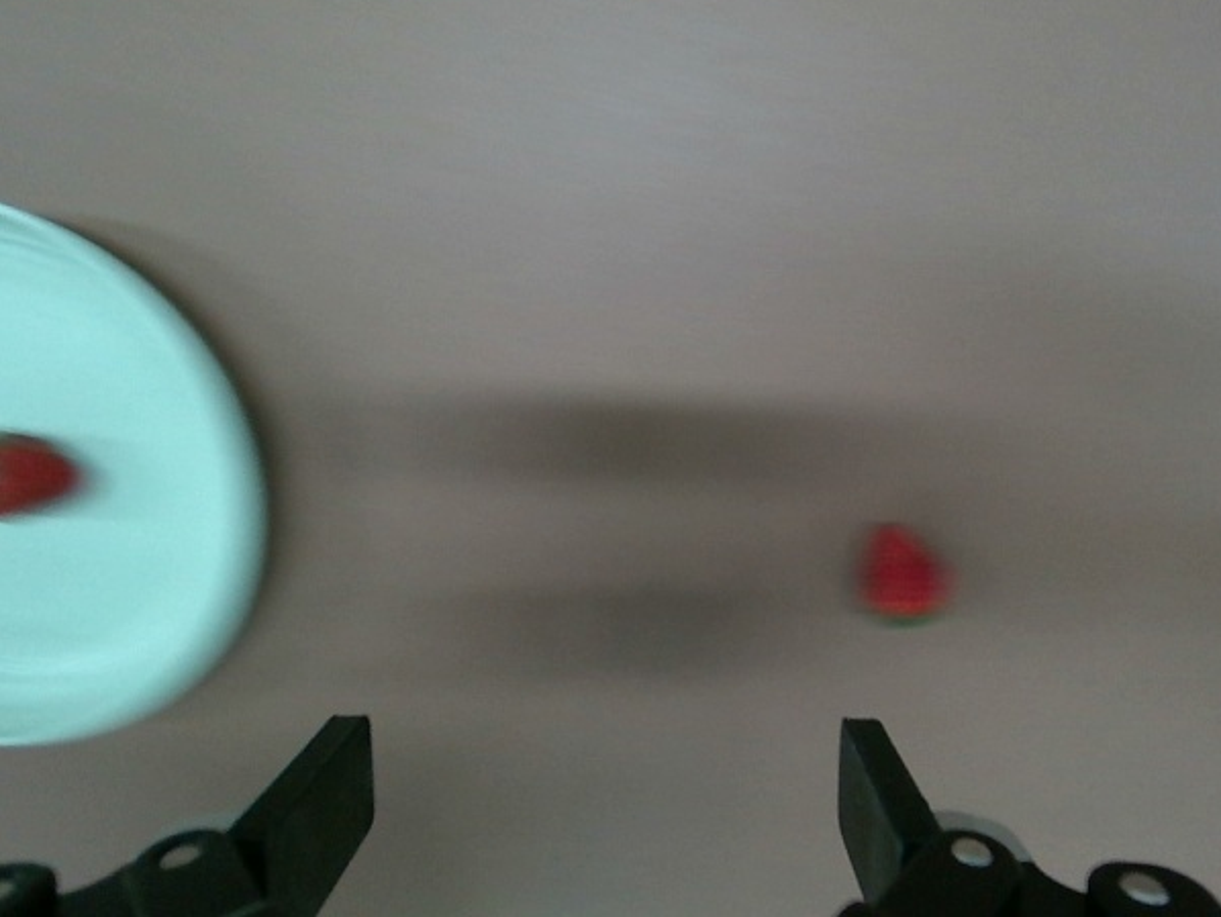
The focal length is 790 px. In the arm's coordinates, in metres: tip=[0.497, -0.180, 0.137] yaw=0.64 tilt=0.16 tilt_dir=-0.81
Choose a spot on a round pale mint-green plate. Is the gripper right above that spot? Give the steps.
Round pale mint-green plate: pixel (127, 581)
Where the gripper would land: (622, 505)
Error right in the picture ≈ -0.190 m
Error up in the picture ≈ -0.023 m
Picture right, in the arm's axes = (cos(yaw), sin(yaw)) = (cos(0.64), sin(0.64)) = (0.802, 0.597)
Picture up, in the arm's axes = (-sin(yaw), cos(yaw)) = (-0.597, 0.802)
Move = error right × picture right + error up × picture up = -0.190 × (0.802, 0.597) + (-0.023) × (-0.597, 0.802) = (-0.139, -0.132) m
New position = tip + move = (0.497, -0.180) + (-0.139, -0.132) = (0.358, -0.312) m
Length of the move = √((-0.139)² + (-0.132)²) = 0.192 m
Lined up (within 0.02 m)? 0.192 ≥ 0.02, so no
